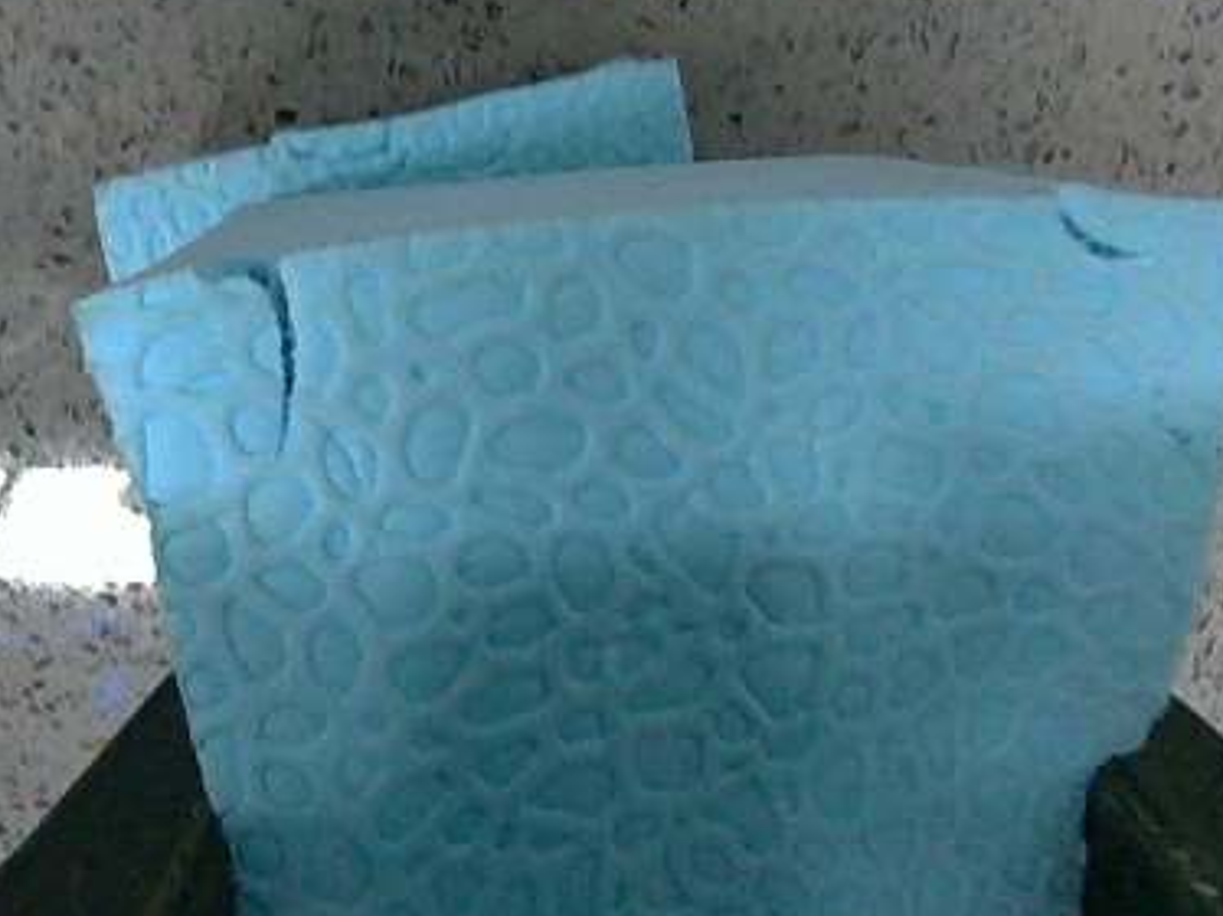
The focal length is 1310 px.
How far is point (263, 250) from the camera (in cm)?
6.7
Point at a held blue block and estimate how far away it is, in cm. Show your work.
Position in the image: (675, 652)
Edges: (158, 583), (1201, 583)
Size in the image = 1201 - 158 = 1043 px
Physical size ~ 5.5 cm
Distance = focal length * physical size / size in the image = 1310 * 5.5 / 1043 = 6.9 cm
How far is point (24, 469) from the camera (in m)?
0.18
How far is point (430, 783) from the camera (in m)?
0.07
